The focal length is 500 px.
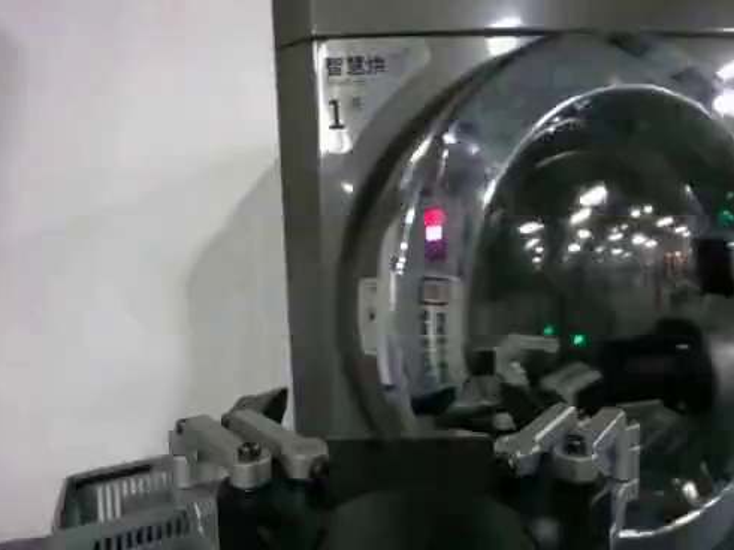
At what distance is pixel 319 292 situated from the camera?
1.764 ft

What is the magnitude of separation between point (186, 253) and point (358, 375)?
31.08 inches

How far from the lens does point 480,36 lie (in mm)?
543

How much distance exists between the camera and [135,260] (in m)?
1.17

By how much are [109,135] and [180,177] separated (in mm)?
189

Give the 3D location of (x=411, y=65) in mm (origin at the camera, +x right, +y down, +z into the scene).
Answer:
(49, -228, 536)

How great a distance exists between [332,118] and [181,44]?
2.922 feet

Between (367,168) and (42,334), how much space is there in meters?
0.99

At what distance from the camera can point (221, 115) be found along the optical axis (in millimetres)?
1212

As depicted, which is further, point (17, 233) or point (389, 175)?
point (17, 233)

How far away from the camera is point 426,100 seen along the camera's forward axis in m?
0.54

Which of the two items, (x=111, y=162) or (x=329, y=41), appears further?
(x=111, y=162)

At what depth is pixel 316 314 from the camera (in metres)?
0.54

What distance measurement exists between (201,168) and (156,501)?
2.418 feet

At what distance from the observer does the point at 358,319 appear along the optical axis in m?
0.54

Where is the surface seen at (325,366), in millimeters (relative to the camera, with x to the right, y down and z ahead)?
(-46, 101, 543)

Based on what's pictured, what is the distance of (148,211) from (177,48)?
406 millimetres

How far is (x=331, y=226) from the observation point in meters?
0.53

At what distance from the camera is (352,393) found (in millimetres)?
542

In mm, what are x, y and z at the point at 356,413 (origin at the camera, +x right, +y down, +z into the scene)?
(-11, 152, 543)
